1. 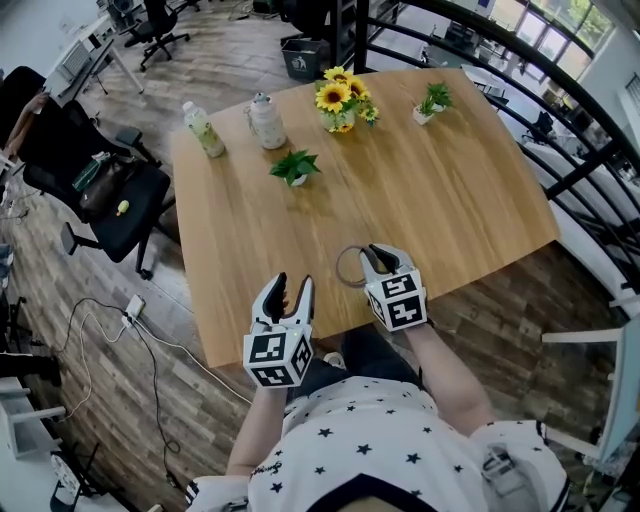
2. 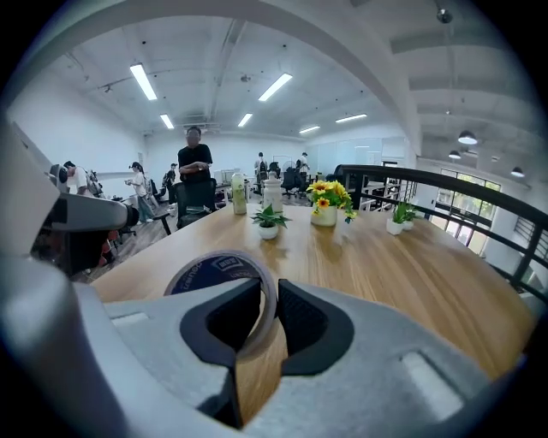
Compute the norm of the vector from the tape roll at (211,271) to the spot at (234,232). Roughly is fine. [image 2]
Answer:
0.3 metres
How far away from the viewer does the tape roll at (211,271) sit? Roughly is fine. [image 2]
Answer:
0.1 metres
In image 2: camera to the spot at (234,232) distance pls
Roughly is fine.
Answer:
0.4 metres
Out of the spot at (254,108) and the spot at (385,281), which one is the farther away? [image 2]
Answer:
the spot at (254,108)
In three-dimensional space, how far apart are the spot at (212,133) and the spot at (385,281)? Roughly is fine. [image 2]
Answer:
6.0 metres
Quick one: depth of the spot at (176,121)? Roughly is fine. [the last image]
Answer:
3.6 metres
